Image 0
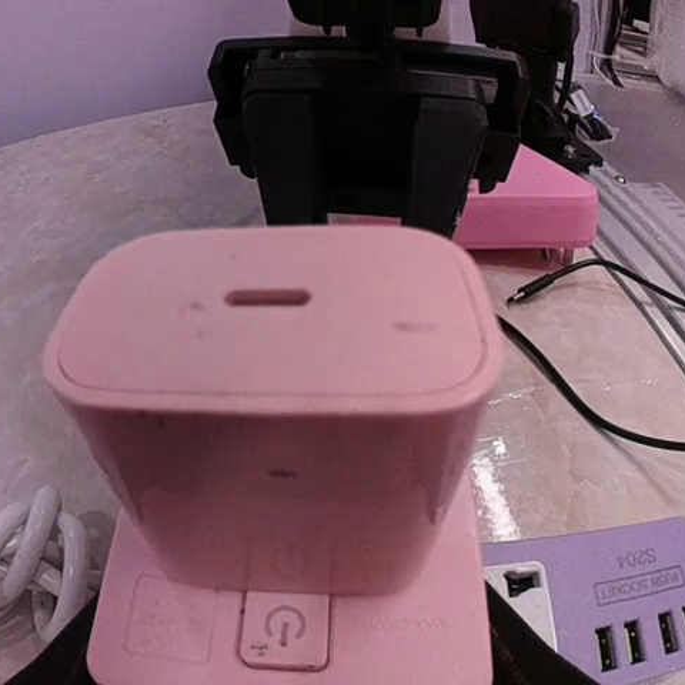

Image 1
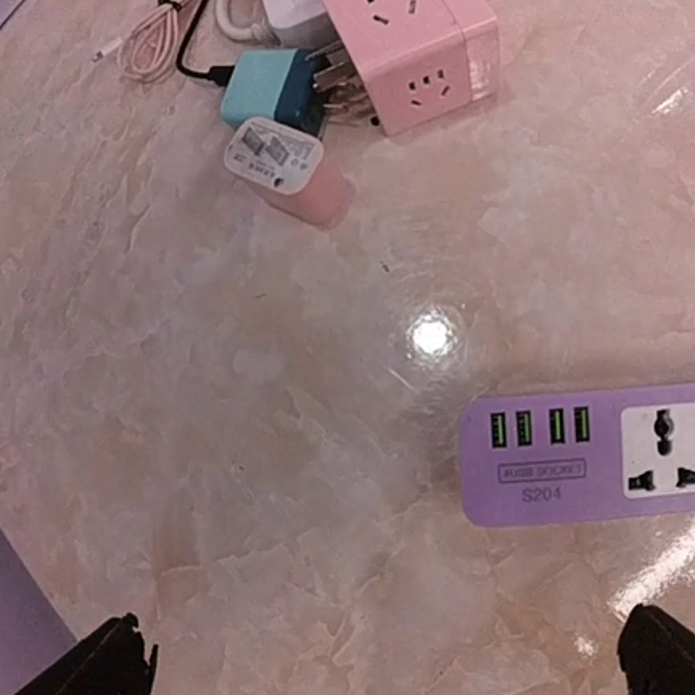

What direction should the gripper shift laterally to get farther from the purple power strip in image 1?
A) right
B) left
B

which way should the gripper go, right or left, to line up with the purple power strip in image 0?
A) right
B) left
A

